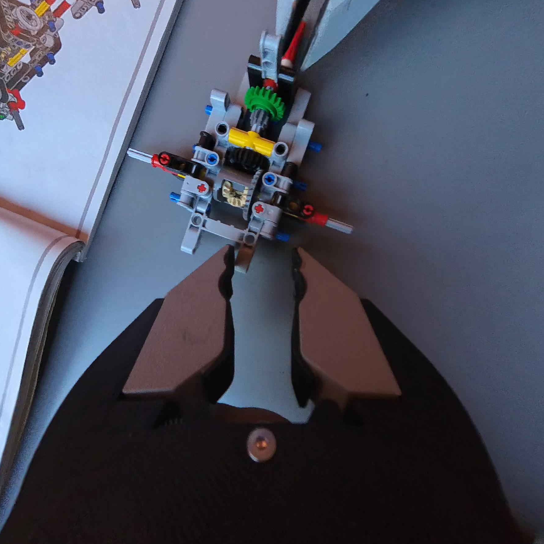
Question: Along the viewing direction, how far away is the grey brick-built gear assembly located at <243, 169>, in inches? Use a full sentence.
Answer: The z-distance from the camera to the grey brick-built gear assembly located at <243, 169> is 5.4 in.

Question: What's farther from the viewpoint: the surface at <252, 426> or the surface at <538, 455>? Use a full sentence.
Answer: Comparing how far the surface at <252, 426> and the surface at <538, 455> are from the camera, the farther is the surface at <538, 455>.

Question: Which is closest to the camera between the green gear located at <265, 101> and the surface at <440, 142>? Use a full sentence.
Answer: From the camera's viewpoint, the closer of the green gear located at <265, 101> and the surface at <440, 142> is the green gear located at <265, 101>.

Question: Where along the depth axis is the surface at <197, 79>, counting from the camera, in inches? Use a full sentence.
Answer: The distance from the camera to the surface at <197, 79> is 5.9 in.

